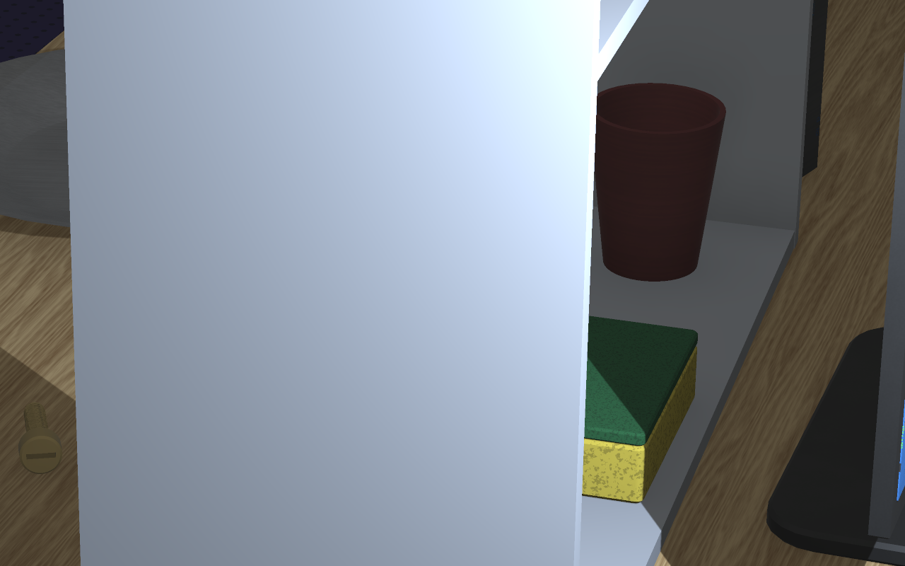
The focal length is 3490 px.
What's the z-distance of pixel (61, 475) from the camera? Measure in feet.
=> 5.1 ft.
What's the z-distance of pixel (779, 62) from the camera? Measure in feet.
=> 5.7 ft.
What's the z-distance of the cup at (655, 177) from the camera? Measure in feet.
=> 5.5 ft.
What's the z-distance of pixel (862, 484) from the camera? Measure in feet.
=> 5.0 ft.
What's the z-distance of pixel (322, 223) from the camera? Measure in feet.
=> 4.2 ft.
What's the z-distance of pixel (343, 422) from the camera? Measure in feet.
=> 4.3 ft.
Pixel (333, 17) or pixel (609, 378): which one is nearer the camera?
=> Pixel (333, 17).
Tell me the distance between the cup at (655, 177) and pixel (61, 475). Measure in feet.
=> 1.1 ft.
